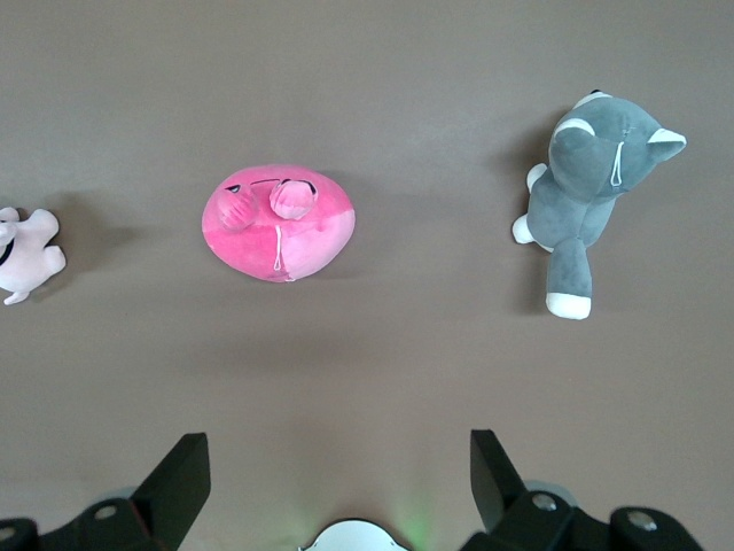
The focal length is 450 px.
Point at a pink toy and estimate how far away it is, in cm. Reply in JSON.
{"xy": [279, 224], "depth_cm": 49.7}
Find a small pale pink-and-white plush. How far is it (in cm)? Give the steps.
Location: (25, 255)
Edges: (33, 211), (33, 290)
Span in pixels = 290 - 211 = 79 px
Physical span ≈ 11.3 cm
Distance = focal length · physical span / span in pixels = 450 · 11.3 / 79 = 64.4 cm
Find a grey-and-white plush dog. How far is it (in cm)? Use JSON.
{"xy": [590, 201], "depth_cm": 52.0}
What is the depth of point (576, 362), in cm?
66.8
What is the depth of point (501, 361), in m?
0.672
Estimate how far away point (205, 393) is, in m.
0.697
